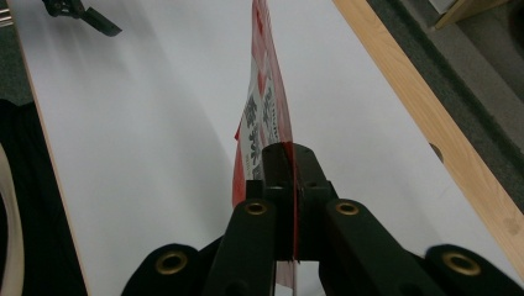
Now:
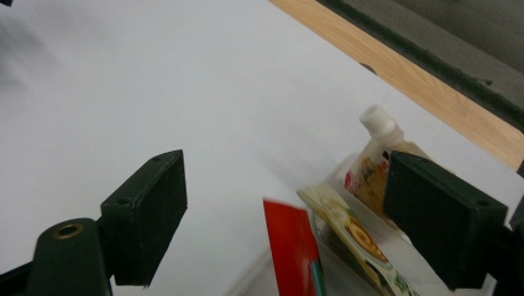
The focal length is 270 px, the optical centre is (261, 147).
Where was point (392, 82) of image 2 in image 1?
[455, 174]
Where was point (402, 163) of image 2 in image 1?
on the gripper
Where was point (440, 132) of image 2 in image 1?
[484, 245]
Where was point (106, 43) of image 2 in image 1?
[206, 46]
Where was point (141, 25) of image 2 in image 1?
[241, 37]
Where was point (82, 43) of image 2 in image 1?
[185, 39]
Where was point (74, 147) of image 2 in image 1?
[155, 142]
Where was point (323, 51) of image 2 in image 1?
[401, 122]
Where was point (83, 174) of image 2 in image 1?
[156, 170]
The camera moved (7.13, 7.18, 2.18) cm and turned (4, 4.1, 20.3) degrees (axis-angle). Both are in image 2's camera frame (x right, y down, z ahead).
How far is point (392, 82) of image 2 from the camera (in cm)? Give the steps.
Same point in image 1: (455, 174)
Lens distortion: small
Without the rotation = (455, 174) rotated by (-4, -4.1, -20.3) degrees = (428, 128)
Disparity in y = 128 - 82 = 46 px
Pixels from centre = 128 - 147 = -19 px
Depth = (focal length * move down - pixels from centre * move ahead) / disparity = (270 * 7.18 - (-19) * 2.18) / 46 = (1938.6 - (-41.42)) / 46 = 1980.02 / 46 = 43.0 cm
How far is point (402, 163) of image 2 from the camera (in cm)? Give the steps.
Same point in image 1: it moves with the camera, so can't triangulate
Depth: about 8.8 cm
